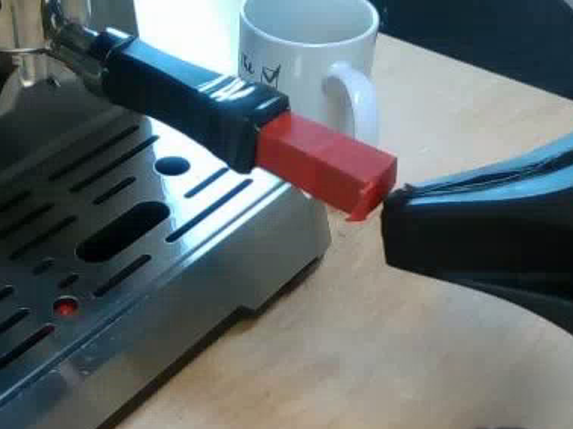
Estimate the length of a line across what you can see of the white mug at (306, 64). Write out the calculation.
Real size ≈ 7.6 cm
Edges: (238, 64), (370, 64)
Size in the image = 370 - 238 = 132 px
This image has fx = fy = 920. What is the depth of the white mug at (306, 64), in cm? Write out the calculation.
Distance = focal length × real size / size in the image = 920 × 7.6 / 132 = 53.0 cm
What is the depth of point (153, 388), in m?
0.439
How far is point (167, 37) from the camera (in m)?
0.705
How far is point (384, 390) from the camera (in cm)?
44.5
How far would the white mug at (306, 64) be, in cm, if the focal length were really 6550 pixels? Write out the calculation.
Distance = focal length × real size / size in the image = 6550 × 7.6 / 132 = 377.1 cm
